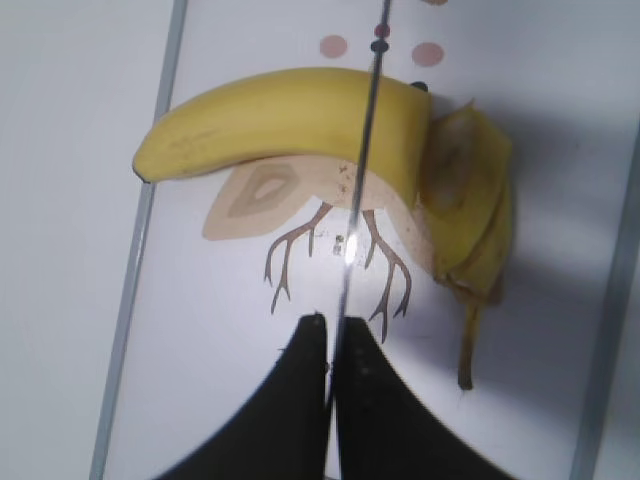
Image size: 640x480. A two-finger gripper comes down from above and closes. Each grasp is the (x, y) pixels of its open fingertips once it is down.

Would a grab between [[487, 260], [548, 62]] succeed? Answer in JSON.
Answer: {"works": false, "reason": "finger_hits_object"}

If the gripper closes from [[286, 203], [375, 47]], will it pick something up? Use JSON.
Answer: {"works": true}

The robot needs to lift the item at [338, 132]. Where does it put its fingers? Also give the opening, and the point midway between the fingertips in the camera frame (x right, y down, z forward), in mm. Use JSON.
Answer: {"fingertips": [[314, 194], [365, 54]], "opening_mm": 64, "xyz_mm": [8, -43, 215]}

